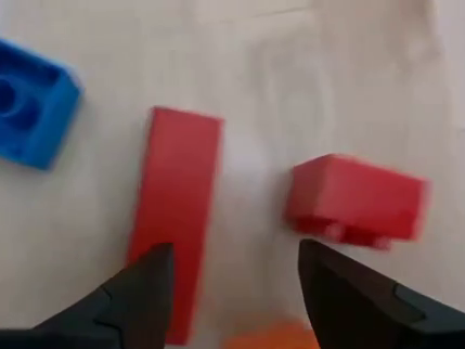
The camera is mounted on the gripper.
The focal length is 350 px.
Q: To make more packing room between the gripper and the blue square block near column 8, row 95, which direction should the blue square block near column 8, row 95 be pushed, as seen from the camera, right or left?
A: left
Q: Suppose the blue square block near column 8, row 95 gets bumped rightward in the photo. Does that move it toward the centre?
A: yes
